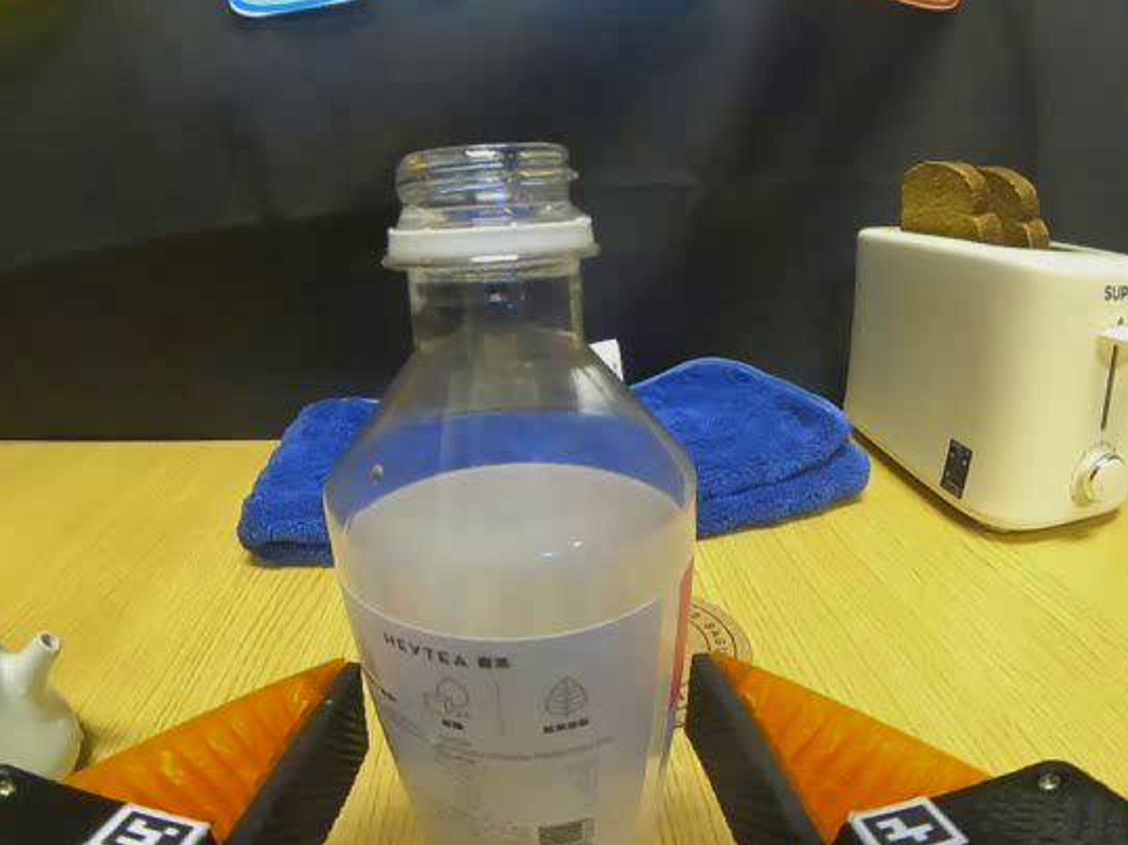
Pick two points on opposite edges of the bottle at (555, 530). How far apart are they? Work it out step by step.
Real size: about 5.4 cm
Endpoints: (330, 530), (695, 530)
Size in the image = 695 - 330 = 365 px
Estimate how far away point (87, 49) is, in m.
0.37
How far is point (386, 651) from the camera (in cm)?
9.4
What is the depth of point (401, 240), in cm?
8.9
